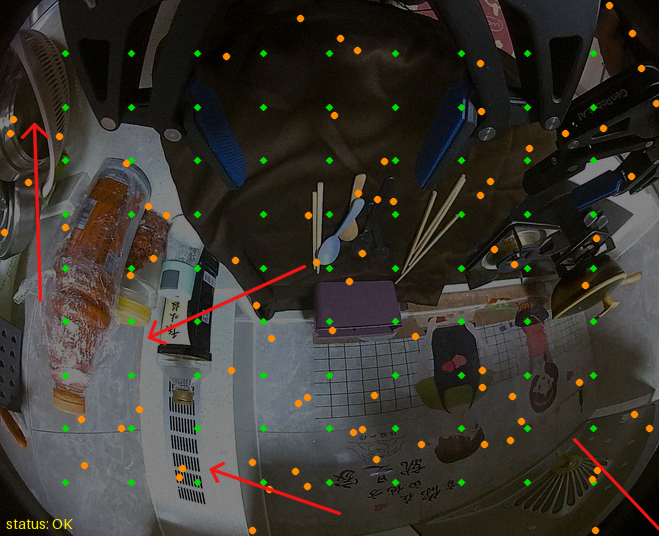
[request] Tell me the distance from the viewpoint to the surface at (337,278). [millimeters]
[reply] approx. 518 millimetres
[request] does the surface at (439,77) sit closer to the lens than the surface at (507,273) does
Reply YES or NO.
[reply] YES
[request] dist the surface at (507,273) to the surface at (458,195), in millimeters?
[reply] approx. 449 millimetres
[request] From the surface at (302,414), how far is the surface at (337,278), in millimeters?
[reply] approx. 344 millimetres
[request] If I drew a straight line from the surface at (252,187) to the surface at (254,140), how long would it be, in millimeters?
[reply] approx. 70 millimetres
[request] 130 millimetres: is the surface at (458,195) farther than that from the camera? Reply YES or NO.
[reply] YES
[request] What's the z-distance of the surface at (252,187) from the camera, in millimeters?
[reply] approx. 289 millimetres
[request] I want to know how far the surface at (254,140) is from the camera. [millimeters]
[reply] approx. 230 millimetres
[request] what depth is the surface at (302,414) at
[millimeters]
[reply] approx. 521 millimetres
